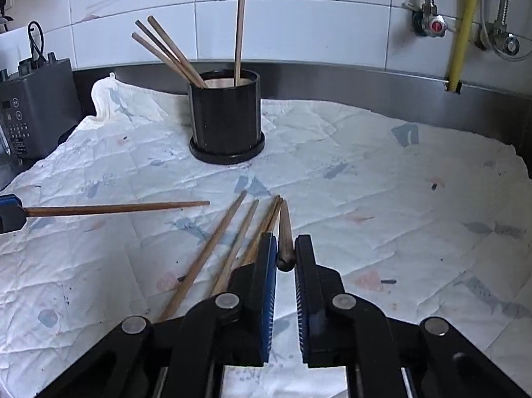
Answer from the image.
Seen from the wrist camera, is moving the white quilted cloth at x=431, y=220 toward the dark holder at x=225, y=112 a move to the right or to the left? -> Left.
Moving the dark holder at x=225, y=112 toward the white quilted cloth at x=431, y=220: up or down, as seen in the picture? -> Down.
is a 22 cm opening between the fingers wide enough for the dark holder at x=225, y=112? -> Yep.
